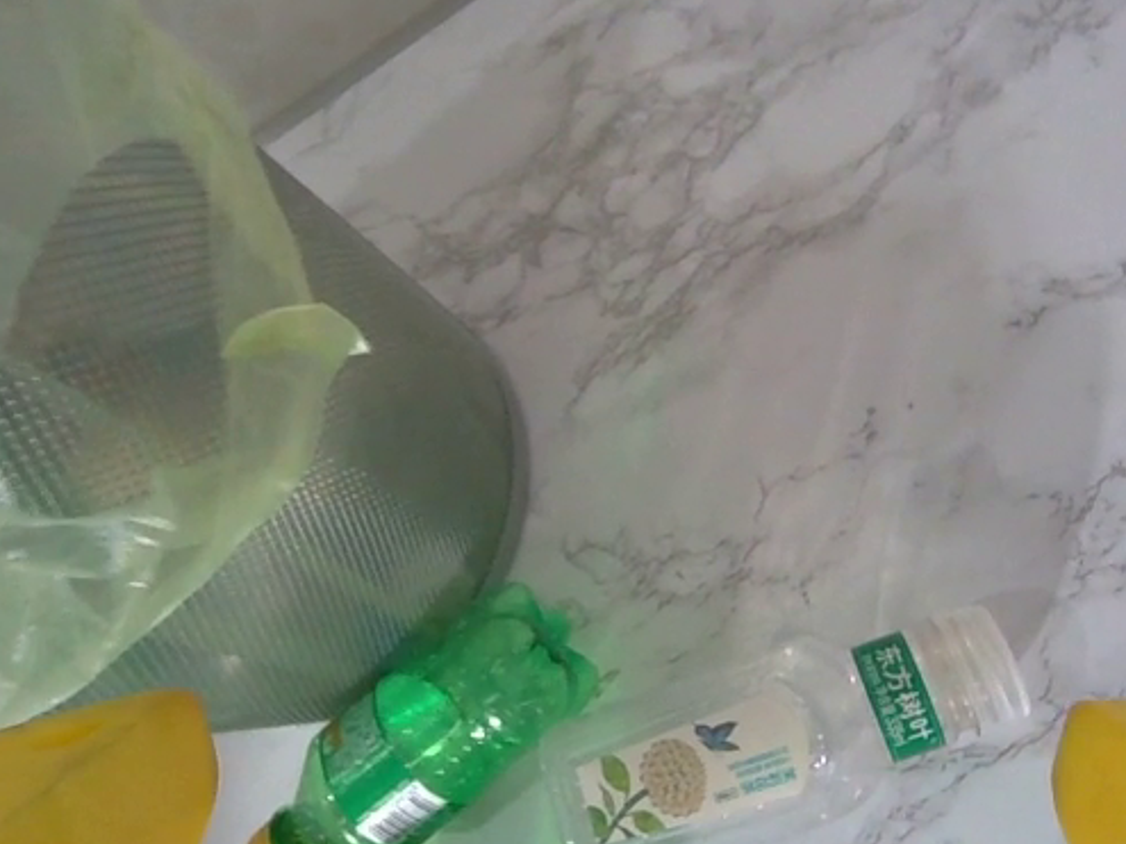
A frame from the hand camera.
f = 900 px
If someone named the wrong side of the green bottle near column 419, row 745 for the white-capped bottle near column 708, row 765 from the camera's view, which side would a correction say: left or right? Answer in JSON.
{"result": "right"}
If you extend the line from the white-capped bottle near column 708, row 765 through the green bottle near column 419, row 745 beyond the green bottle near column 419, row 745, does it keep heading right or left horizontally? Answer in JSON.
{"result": "left"}
